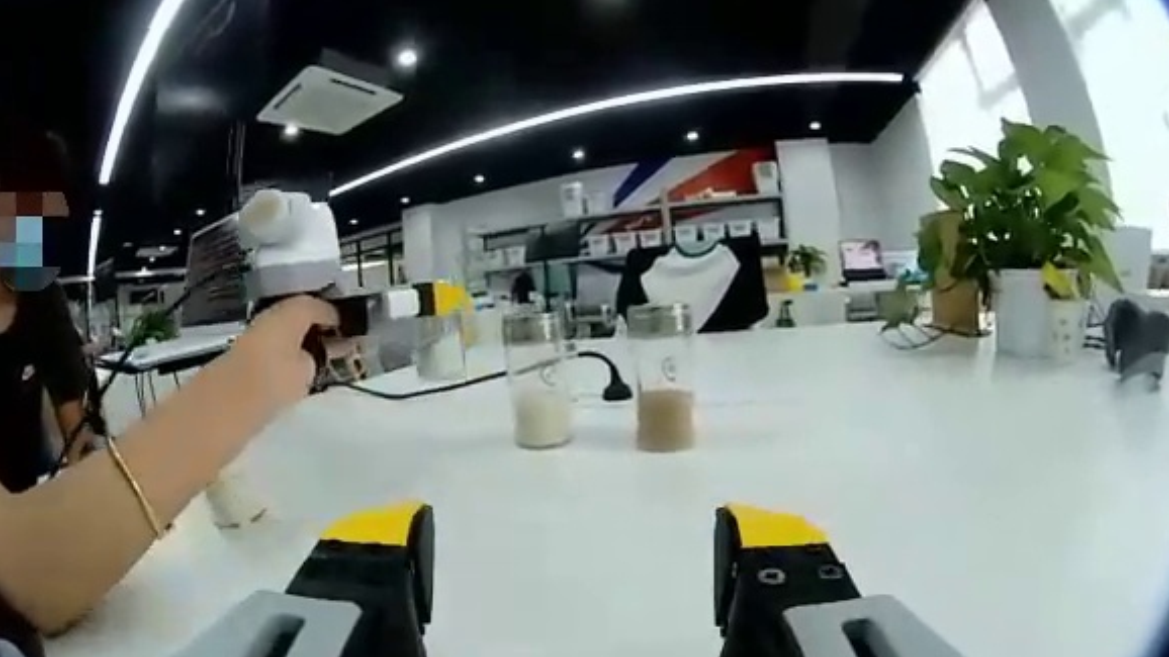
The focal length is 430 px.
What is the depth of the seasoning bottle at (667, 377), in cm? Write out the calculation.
Actual span ≈ 4.6 cm
Opposite edges: (638, 380), (693, 375)
Span in the image = sqrt((693 - 638)^2 + (380 - 375)^2) = 55 px
Distance = focal length * actual span / span in the image = 430 * 4.6 / 55 = 36.0 cm
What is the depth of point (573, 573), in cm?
19.2
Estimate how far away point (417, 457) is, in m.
0.373
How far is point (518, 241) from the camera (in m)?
5.589
